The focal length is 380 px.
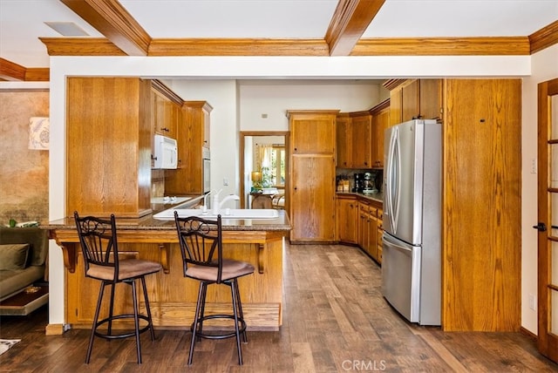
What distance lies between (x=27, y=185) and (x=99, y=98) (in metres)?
1.97

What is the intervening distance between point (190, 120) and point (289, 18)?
331 centimetres

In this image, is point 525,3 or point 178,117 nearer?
point 525,3

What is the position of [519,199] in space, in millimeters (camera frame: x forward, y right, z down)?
(3102, 1964, 103)

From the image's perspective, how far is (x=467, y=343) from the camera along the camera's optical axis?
9.61 feet

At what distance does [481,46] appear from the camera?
305 centimetres

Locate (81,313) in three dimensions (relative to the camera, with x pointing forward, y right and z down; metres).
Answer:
(3.12, -1.63, 1.04)

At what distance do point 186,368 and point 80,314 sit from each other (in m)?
1.18

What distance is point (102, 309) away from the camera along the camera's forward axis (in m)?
3.14

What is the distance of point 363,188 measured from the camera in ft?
22.6

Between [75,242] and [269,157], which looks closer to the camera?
[75,242]

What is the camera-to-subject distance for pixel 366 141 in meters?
6.61

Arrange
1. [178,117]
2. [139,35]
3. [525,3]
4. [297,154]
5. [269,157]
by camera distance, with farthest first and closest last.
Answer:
1. [269,157]
2. [297,154]
3. [178,117]
4. [139,35]
5. [525,3]

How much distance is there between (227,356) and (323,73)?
2289 mm

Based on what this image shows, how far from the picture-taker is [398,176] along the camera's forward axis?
3445 mm

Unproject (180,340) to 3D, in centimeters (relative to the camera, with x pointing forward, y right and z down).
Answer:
(296, -77, 120)

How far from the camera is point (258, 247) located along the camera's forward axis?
9.67 ft

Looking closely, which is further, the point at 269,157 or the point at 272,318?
the point at 269,157

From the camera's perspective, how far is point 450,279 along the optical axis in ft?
10.3

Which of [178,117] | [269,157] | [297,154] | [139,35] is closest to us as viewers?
[139,35]

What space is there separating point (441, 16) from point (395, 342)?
2.40m

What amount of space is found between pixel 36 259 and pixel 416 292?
360 cm

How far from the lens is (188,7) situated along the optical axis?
2449mm
